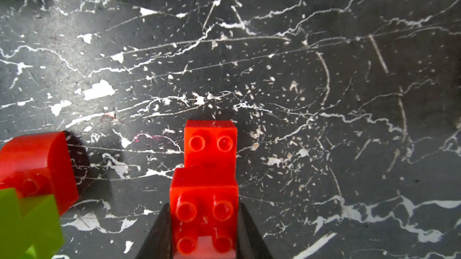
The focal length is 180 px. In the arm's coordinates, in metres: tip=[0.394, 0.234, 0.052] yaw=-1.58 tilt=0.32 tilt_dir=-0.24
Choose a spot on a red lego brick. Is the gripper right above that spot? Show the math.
Red lego brick: pixel (205, 214)
Spot straight below the gripper: (207, 213)
Gap right in the image ≈ -0.002 m
Gap up in the image ≈ 0.009 m
Image right, in the arm's axes = (cos(yaw), sin(yaw)) = (cos(-1.58), sin(-1.58)) = (-0.009, -1.000)
Image up, in the arm's axes = (-sin(yaw), cos(yaw)) = (1.000, -0.009)
Move = gap right · image right + gap up · image up = -0.002 · (-0.009, -1.000) + 0.009 · (1.000, -0.009) = (0.009, 0.002) m
Goal = tip + move = (0.394, 0.234) + (0.009, 0.002) = (0.403, 0.236) m
Length of the move = √(0.009² + 0.002²) = 0.009 m
Lined up (within 0.02 m)? 0.009 < 0.02, so yes
